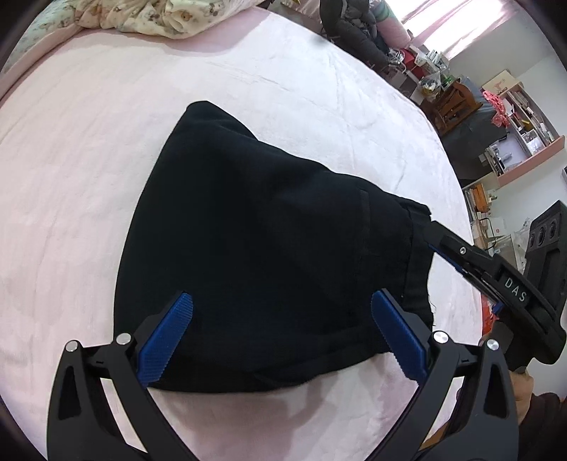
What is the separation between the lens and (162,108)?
197 mm

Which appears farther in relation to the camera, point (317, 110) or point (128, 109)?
point (317, 110)

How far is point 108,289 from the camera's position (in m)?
0.124

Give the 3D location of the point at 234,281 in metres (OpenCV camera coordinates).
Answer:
(-0.034, 0.034, 0.149)

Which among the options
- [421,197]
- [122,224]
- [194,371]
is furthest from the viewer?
[421,197]

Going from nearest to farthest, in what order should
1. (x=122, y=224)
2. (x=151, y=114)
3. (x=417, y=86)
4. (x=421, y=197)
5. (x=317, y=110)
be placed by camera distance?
(x=122, y=224)
(x=151, y=114)
(x=317, y=110)
(x=421, y=197)
(x=417, y=86)

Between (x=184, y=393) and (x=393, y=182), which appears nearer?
(x=184, y=393)

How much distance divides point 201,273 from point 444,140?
1969 mm

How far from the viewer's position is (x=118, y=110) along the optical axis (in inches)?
6.54

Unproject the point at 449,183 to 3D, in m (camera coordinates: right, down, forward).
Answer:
(0.656, -0.189, 0.659)

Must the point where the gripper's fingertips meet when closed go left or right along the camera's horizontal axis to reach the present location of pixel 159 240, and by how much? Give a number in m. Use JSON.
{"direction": "left", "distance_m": 0.083}

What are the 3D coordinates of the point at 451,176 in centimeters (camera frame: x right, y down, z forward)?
(73.7, -24.2, 71.6)

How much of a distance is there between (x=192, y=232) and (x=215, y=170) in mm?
49

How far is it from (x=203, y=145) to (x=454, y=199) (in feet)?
2.815

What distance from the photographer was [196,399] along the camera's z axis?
0.415 feet

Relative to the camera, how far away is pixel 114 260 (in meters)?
0.134

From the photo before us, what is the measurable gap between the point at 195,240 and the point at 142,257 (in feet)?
0.131

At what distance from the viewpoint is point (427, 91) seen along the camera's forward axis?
1.272 metres

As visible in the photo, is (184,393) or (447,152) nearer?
(184,393)

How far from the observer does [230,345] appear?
0.132 metres

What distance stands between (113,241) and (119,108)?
0.160 metres

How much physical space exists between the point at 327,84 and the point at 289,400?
0.581 meters

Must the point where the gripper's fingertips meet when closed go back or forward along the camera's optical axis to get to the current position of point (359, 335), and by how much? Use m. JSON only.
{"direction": "forward", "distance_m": 0.052}

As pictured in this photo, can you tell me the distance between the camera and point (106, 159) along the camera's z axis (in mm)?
150

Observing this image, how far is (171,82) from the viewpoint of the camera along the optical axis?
214mm

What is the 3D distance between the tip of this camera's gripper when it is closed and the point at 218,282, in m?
0.046

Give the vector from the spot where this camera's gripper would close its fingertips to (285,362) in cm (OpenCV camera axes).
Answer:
(0.2, 6.4, 1.3)
